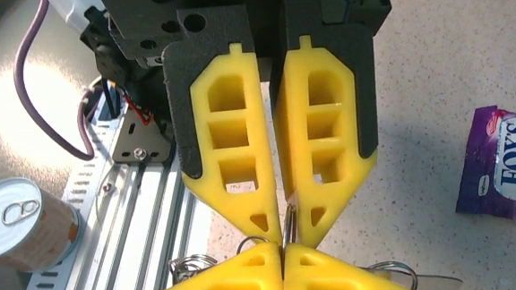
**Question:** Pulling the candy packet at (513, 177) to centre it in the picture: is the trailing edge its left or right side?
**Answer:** right

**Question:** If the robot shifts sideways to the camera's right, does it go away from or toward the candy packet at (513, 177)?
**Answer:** toward

